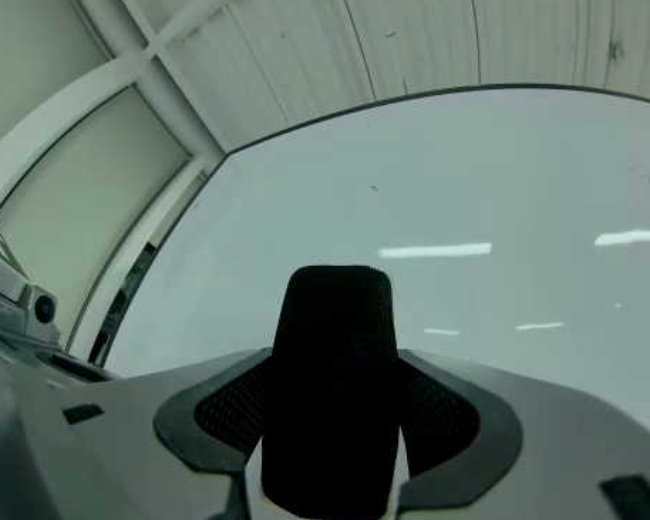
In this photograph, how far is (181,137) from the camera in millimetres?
1275

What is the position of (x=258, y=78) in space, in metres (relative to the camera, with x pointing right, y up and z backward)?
(-0.481, 1.246, -1.167)

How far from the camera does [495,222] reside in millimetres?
141

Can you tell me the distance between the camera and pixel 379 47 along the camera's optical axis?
0.891 m

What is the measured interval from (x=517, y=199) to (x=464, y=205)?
0.160ft

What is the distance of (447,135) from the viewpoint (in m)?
0.218

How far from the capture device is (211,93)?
1205 millimetres

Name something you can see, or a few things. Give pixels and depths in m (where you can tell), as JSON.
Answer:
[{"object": "eraser", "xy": [334, 390]}, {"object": "whiteboard", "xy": [519, 208], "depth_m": 0.136}]

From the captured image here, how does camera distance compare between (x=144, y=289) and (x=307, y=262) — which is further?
(x=144, y=289)

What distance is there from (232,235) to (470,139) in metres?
0.322

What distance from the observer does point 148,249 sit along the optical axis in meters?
1.217

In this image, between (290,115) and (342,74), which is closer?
(342,74)

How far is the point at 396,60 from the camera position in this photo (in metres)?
0.936

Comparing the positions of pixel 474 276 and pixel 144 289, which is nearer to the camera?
pixel 474 276

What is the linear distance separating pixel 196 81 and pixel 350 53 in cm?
109.2

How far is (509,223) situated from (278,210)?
0.794ft

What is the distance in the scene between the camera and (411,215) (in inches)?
6.98

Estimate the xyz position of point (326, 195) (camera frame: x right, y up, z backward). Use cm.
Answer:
(0.1, 7.4, -23.9)
